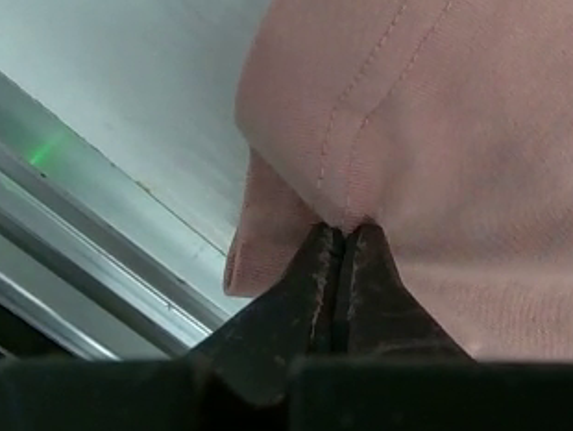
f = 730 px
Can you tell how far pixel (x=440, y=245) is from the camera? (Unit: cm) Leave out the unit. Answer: 13.9
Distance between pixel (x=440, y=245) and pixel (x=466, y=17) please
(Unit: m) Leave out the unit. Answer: 0.045
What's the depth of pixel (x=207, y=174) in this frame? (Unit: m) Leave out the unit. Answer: 0.151
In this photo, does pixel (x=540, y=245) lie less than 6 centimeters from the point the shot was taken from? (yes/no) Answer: No.
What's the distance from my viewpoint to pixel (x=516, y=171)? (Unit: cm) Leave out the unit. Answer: 12.7
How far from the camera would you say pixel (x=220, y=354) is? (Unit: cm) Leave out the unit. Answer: 8.2
